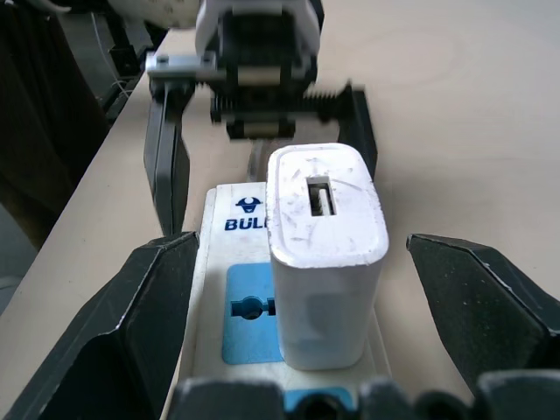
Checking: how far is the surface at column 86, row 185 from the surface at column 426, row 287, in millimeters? Best guess: 196 millimeters.
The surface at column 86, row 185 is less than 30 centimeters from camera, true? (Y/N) Y.
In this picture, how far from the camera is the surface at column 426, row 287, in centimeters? About 9.3 centimeters.
